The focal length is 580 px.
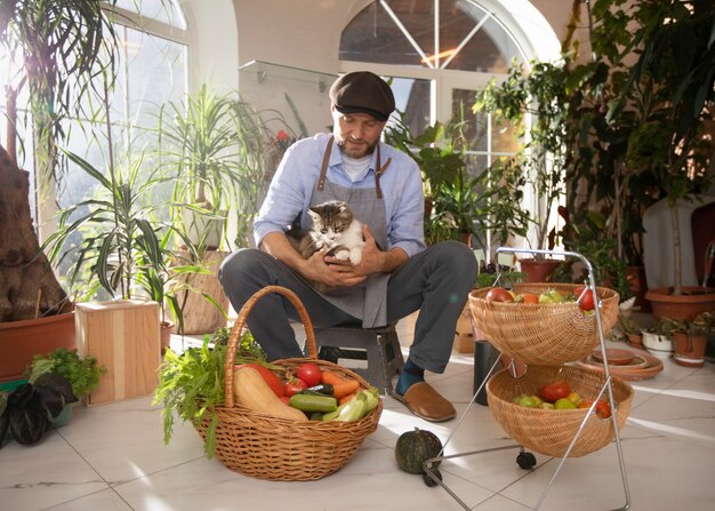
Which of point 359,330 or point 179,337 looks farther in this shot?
point 179,337

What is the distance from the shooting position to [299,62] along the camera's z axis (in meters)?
3.65

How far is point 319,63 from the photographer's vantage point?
3727 millimetres

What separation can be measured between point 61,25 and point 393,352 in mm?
1686

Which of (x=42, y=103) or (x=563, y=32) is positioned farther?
(x=563, y=32)

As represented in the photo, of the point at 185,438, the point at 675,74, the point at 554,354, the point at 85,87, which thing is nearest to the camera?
the point at 554,354

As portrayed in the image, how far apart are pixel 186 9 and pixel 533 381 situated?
313 cm

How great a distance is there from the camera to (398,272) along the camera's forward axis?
2082 mm

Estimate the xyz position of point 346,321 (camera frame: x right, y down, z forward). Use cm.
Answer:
(-4, 25, 214)

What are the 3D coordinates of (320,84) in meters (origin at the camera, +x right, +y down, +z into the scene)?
(-0.24, -1.10, 3.71)

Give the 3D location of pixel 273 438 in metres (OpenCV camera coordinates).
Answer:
(-0.20, 0.44, 1.37)

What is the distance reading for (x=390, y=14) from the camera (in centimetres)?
426

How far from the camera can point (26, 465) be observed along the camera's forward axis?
154cm

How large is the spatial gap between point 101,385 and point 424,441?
3.96 feet

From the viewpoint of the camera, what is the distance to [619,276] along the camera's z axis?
10.7ft

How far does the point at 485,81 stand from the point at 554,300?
3.71 metres

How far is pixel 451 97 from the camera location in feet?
14.9

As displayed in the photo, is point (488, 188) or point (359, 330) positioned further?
point (488, 188)

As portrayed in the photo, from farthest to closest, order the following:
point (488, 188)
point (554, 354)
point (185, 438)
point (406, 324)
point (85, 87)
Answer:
point (488, 188), point (406, 324), point (85, 87), point (185, 438), point (554, 354)

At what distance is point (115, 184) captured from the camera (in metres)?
2.31

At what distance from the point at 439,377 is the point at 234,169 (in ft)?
5.71

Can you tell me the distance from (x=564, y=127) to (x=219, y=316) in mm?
2671

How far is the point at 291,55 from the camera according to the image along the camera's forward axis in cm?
361
